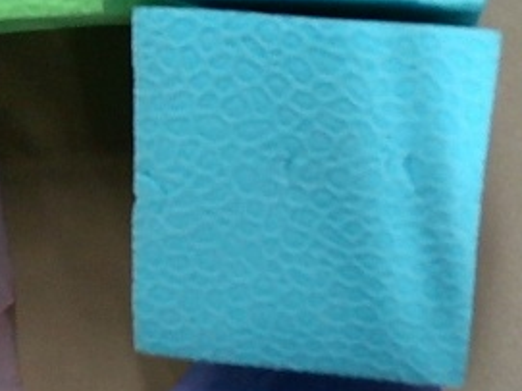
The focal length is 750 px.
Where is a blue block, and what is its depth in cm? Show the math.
Position in the image: (311, 149)
Opposite edges: (293, 369), (318, 19)
Apparent size = sqrt((318 - 293)^2 + (369 - 19)^2) = 351 px
Actual size: about 5.8 cm
Distance from the camera = focal length * actual size / apparent size = 750 * 5.8 / 351 = 12.4 cm
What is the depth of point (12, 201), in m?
0.192
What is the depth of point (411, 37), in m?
0.114
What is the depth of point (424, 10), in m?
0.115
